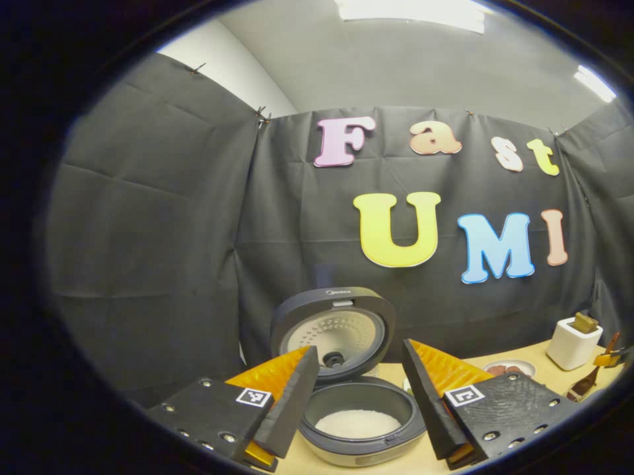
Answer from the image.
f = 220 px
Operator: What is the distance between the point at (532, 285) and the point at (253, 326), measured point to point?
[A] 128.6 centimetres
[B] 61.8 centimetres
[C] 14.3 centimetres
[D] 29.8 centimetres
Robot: A
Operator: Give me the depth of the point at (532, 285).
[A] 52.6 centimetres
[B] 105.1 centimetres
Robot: A
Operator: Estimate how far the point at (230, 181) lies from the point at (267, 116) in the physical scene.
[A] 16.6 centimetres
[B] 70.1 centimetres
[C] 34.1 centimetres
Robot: B
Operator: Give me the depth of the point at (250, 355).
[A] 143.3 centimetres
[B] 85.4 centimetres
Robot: B
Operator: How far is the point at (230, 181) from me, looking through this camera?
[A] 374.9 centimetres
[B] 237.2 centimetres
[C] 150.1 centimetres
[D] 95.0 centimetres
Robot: D
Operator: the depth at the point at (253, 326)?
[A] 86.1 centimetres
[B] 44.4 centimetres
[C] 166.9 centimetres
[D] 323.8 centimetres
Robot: A
